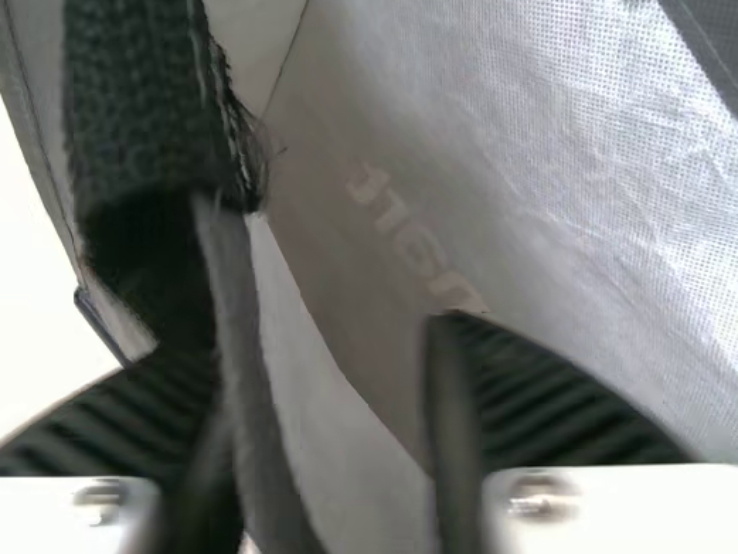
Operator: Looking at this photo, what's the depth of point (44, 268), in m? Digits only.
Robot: 0.401
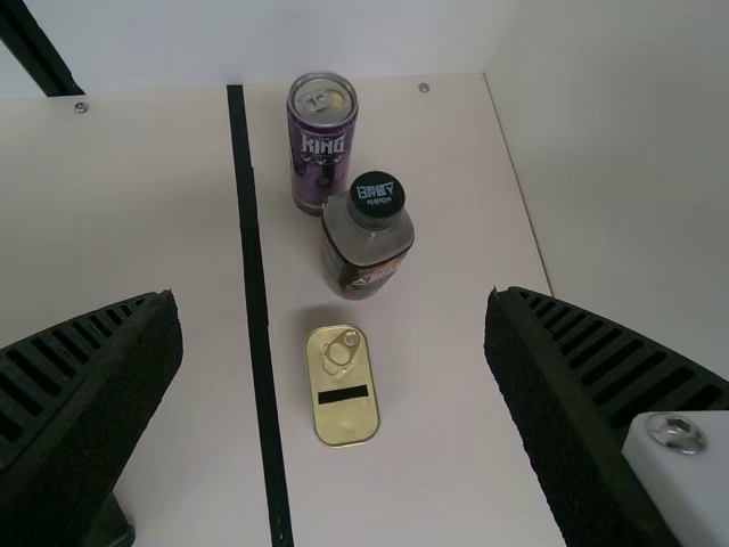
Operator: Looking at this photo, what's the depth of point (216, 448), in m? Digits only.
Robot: 0.396
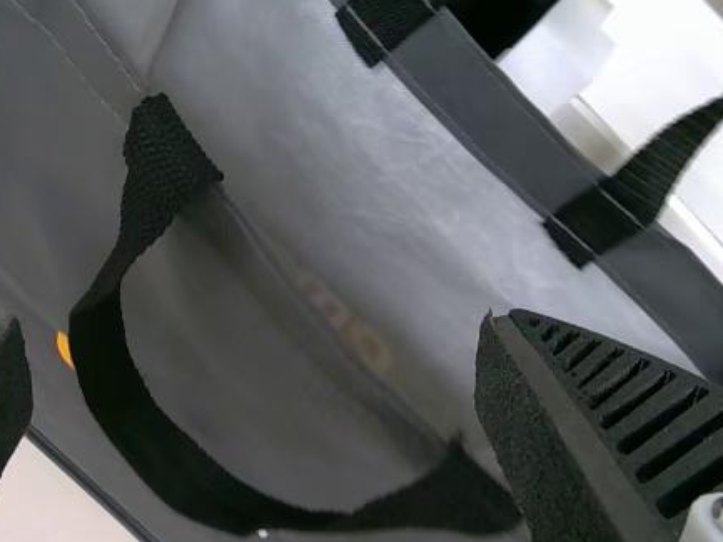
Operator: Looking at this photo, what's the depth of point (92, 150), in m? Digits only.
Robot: 0.200
